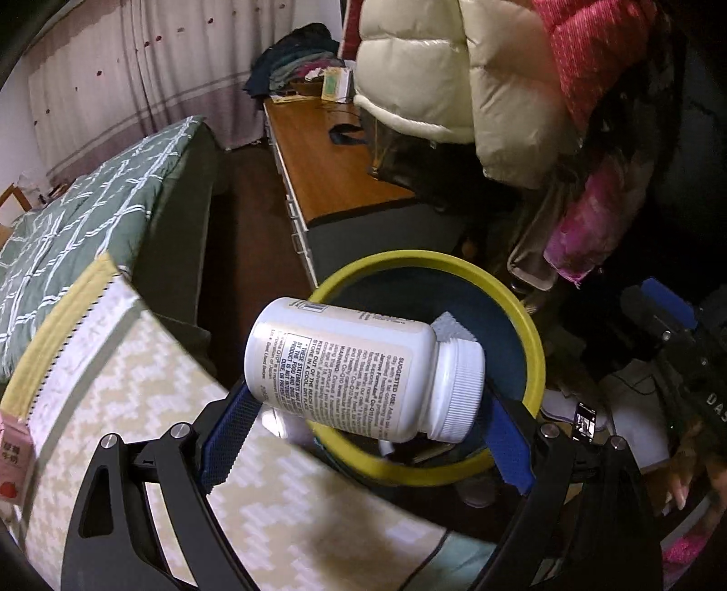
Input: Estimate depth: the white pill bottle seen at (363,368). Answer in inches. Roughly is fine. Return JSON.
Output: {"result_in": 3}
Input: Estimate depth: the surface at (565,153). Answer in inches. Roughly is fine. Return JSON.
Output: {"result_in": 9}
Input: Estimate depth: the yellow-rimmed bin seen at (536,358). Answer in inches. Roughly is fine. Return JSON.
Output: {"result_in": 9}
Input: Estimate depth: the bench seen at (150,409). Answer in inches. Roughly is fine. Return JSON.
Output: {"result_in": 6}
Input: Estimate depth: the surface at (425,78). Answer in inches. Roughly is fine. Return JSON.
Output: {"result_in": 9}
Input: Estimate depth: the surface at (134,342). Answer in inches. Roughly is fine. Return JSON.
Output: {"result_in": 7}
